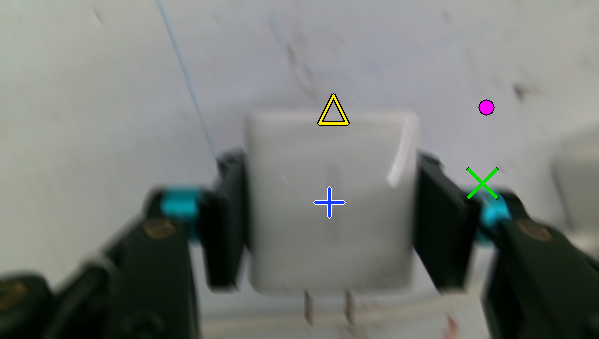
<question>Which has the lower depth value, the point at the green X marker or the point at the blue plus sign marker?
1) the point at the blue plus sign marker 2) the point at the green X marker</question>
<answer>1</answer>
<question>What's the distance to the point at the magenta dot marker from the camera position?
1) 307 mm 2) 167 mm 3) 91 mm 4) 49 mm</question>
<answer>2</answer>
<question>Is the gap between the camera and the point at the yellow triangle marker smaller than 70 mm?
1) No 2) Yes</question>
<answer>1</answer>
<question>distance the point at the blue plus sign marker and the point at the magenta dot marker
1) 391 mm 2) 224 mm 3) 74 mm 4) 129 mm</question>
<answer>4</answer>
